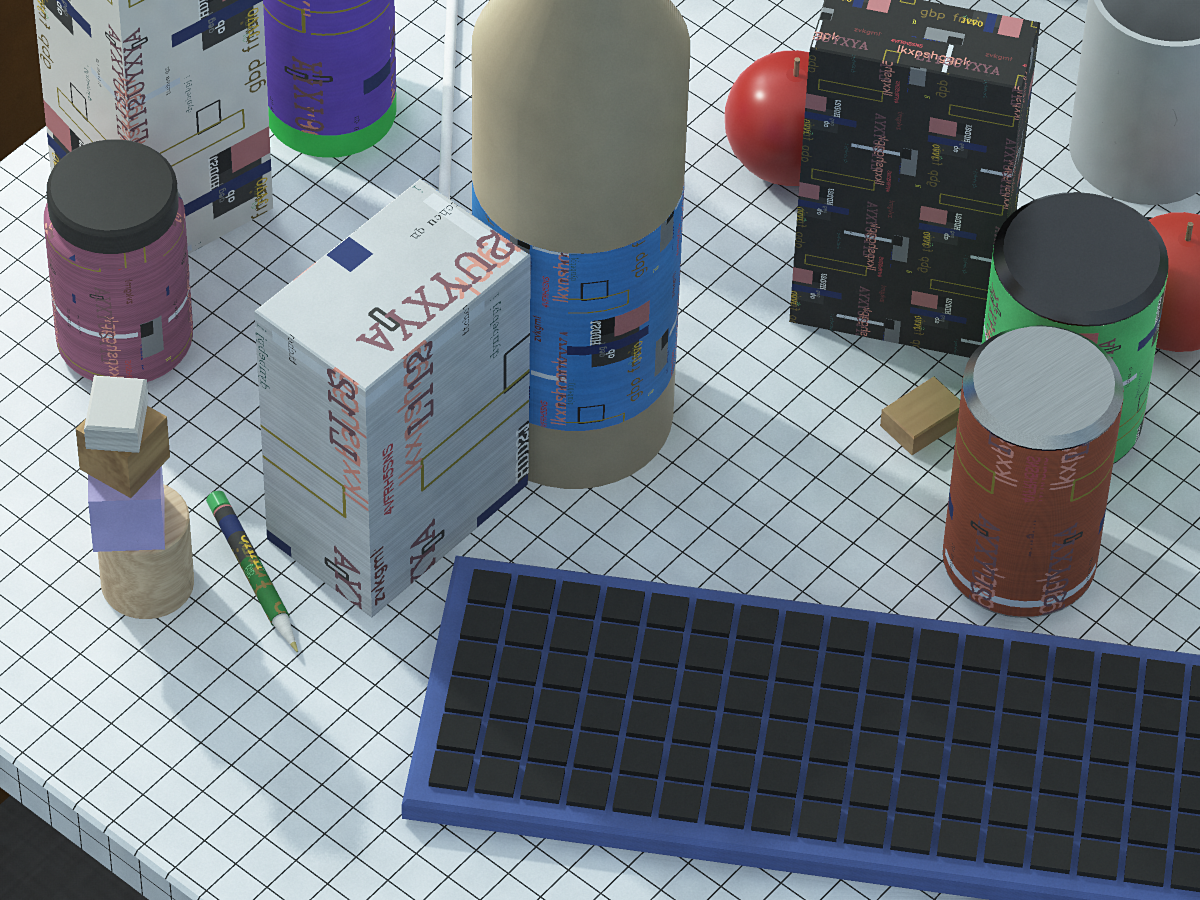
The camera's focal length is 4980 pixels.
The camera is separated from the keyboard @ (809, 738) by 205cm.
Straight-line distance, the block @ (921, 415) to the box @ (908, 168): 12cm.
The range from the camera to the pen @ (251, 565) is 211cm.
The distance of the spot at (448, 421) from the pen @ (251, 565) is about 12cm.
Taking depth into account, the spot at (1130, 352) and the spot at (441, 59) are 39cm apart.
